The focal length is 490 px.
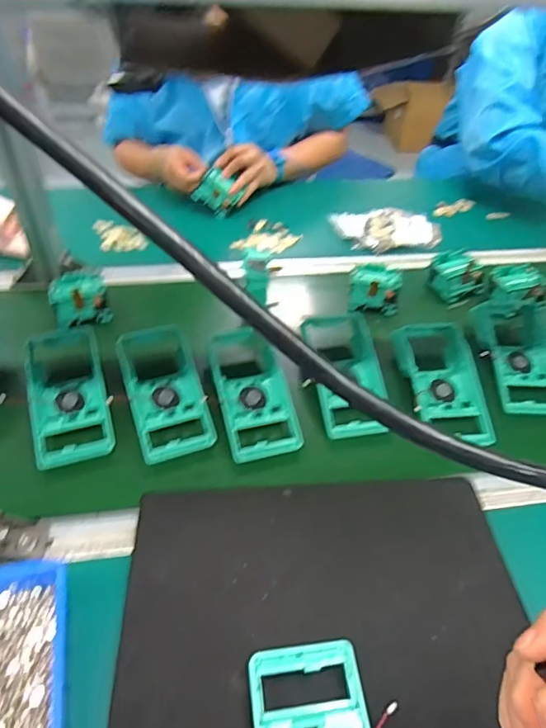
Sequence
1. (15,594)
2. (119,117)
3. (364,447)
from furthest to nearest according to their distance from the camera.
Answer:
1. (119,117)
2. (364,447)
3. (15,594)

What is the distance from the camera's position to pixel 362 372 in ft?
2.09

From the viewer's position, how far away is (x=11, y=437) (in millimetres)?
574

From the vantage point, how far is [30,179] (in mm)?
667

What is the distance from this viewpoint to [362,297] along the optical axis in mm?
763

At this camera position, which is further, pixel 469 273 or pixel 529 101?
pixel 529 101

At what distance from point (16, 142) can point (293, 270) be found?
415mm

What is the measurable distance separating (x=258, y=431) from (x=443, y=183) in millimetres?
788

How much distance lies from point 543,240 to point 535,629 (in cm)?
103.1

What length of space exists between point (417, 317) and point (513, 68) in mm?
575

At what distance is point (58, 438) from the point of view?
0.57 meters

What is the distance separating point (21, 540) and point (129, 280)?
395mm

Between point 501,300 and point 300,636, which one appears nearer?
point 300,636

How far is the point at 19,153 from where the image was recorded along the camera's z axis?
2.097 feet

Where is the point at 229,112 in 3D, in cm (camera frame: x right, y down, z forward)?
(-8.1, -46.9, 92.3)

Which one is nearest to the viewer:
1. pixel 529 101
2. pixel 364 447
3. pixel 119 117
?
pixel 364 447

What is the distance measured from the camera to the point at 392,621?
1.417 ft

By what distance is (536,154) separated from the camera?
895mm

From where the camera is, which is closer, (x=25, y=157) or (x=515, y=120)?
(x=25, y=157)

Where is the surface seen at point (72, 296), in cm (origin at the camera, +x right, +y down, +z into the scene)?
(-28.2, -9.4, 69.4)

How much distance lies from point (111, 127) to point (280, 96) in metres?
0.37

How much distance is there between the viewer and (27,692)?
38.4 centimetres

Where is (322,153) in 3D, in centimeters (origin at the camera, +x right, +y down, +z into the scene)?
(10.6, -45.7, 107.2)
